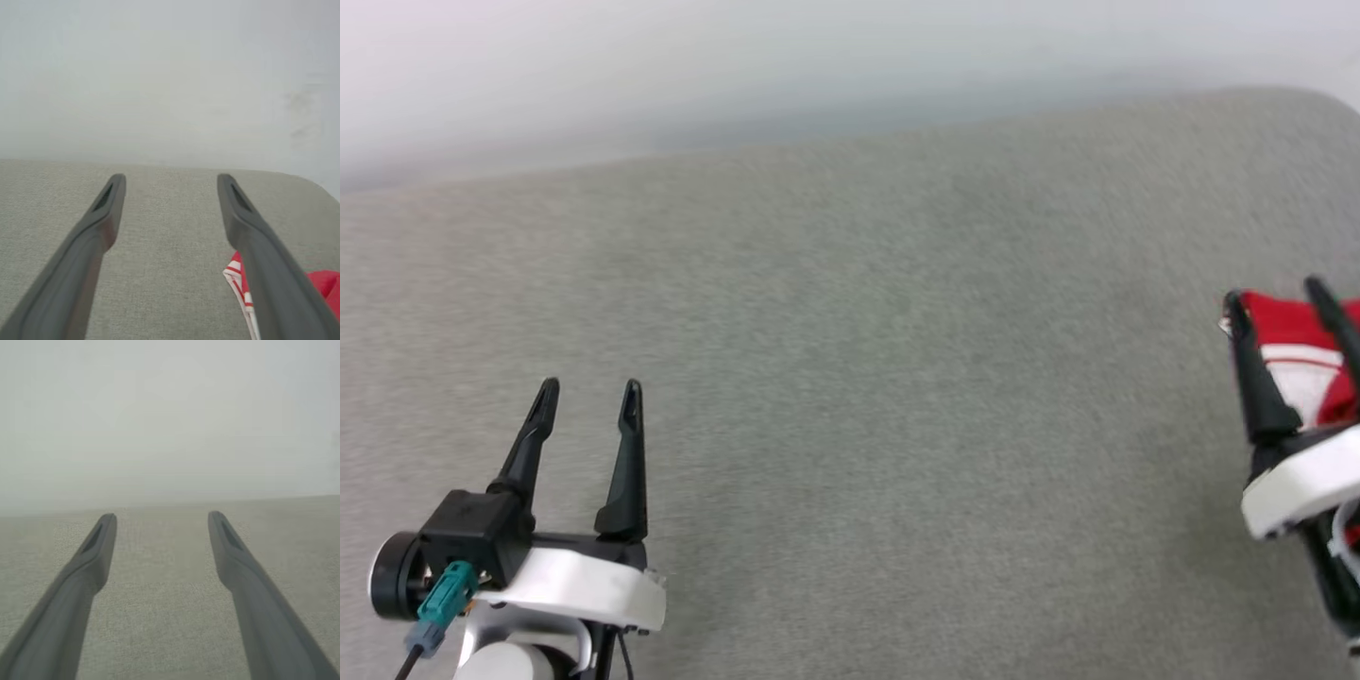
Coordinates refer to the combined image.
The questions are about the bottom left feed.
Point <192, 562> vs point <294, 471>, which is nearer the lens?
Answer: point <192, 562>
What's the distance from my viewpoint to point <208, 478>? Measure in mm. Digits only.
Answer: 656
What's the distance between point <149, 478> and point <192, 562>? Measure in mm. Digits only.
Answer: 353
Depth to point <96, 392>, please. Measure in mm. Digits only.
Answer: 490
